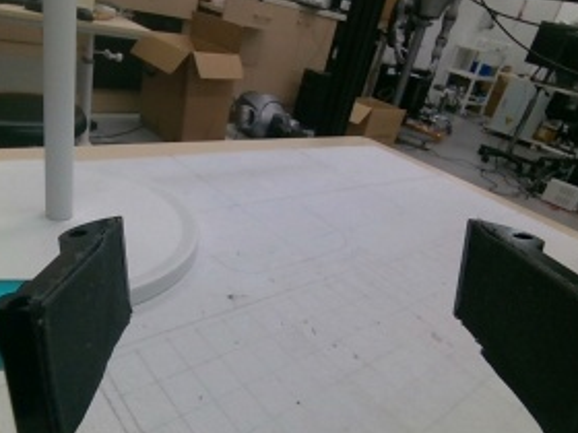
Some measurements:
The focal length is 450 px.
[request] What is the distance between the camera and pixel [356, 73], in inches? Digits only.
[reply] 59.9
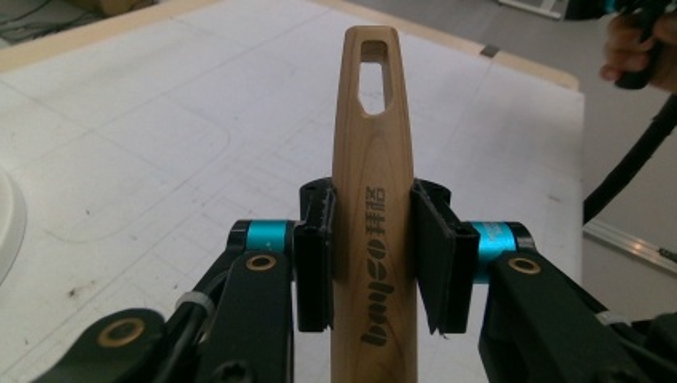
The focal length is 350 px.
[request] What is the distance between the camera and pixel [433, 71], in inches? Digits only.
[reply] 16.8
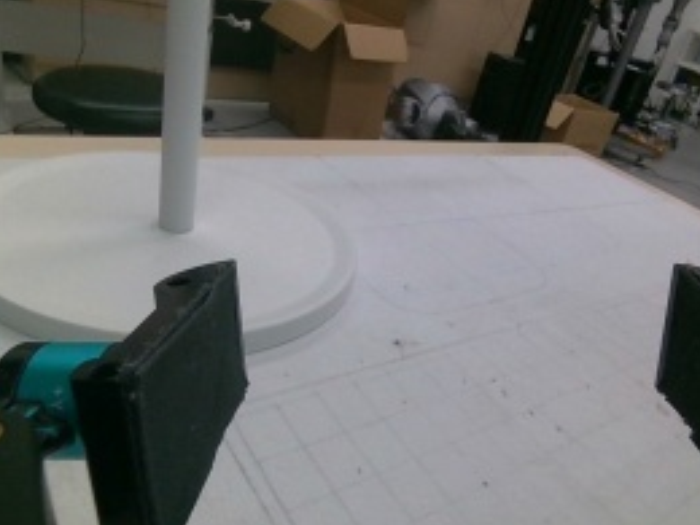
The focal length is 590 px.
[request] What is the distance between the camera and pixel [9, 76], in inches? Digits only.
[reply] 81.1
